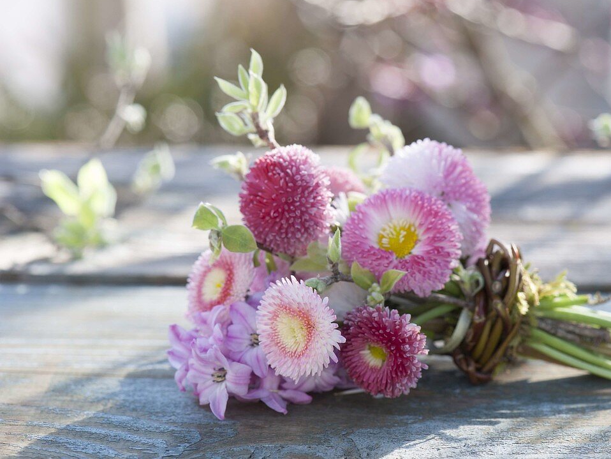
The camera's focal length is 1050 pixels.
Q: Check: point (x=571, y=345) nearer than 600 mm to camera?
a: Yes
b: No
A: a
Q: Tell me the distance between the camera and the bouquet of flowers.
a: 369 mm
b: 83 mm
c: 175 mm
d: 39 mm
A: a
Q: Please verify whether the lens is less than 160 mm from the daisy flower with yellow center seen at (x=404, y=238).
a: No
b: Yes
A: a
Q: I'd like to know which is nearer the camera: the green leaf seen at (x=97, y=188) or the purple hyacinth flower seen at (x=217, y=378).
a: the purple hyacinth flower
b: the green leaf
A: a
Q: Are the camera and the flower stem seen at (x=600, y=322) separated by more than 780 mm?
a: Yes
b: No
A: b
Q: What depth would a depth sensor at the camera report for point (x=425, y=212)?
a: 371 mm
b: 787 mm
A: a
